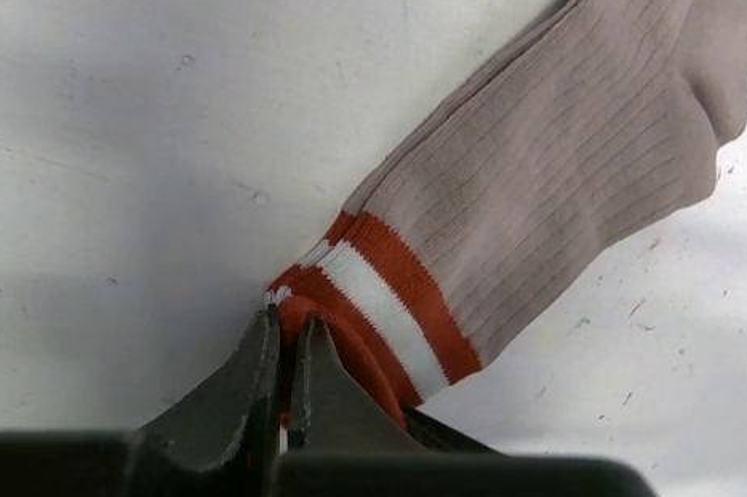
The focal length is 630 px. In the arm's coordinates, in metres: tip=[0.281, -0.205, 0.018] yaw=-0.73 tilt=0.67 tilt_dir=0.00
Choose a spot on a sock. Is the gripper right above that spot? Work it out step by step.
Sock: at (587, 130)
Going straight down, the gripper lands at: (278, 310)
Error right in the picture: about 0.095 m
Error up in the picture: about 0.035 m
Picture right, in the arm's axes = (cos(yaw), sin(yaw)) = (cos(-0.73), sin(-0.73)) = (0.745, -0.667)
Picture up, in the arm's axes = (-sin(yaw), cos(yaw)) = (0.667, 0.745)
Move = error right * picture right + error up * picture up = 0.095 * (0.745, -0.667) + 0.035 * (0.667, 0.745) = (0.094, -0.037) m
Goal = tip + move = (0.281, -0.205) + (0.094, -0.037) = (0.375, -0.242) m
Distance to move = sqrt(0.094^2 + (-0.037)^2) = 0.101 m
Lined up (within 0.02 m)? 0.101 >= 0.02, so no
